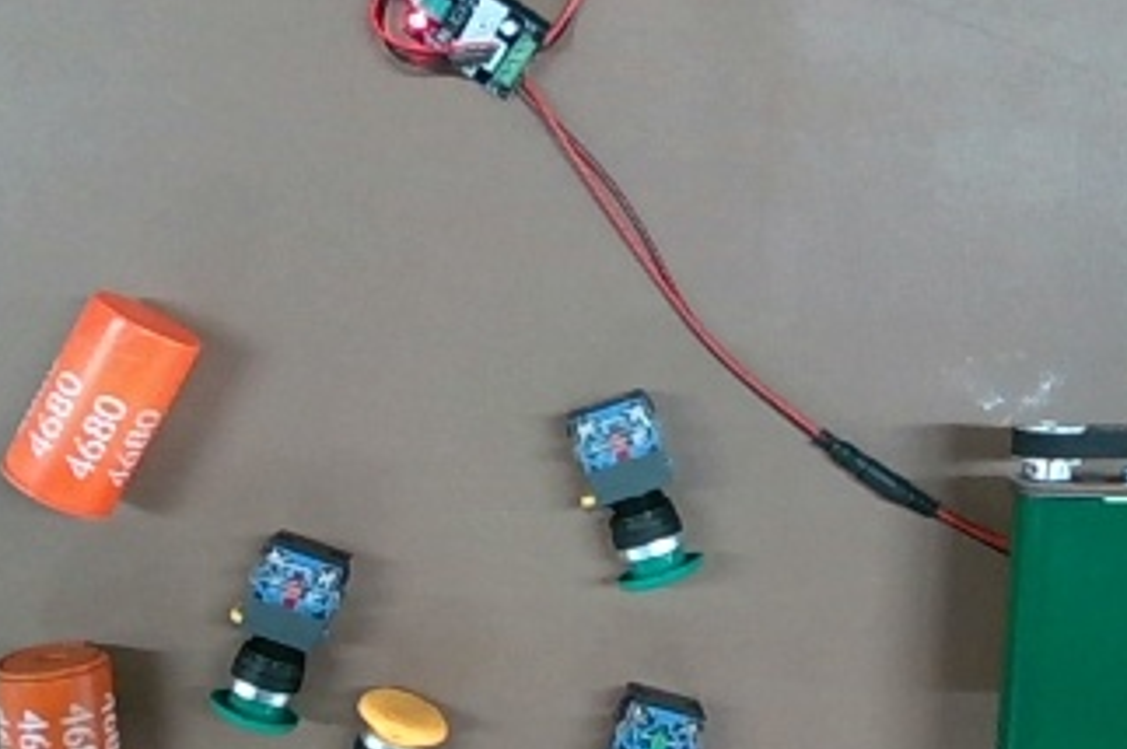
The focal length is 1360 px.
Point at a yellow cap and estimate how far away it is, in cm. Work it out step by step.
Location: (400, 719)
Endpoints: (364, 693), (440, 743)
Size in pixels = sqrt((440 - 364)^2 + (743 - 693)^2) = 91 px
Real size ≈ 3.8 cm
Distance from the camera = focal length * real size / size in pixels = 1360 * 3.8 / 91 = 56.8 cm
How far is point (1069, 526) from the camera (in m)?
0.515
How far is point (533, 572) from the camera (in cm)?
58.2
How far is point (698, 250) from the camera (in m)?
0.562
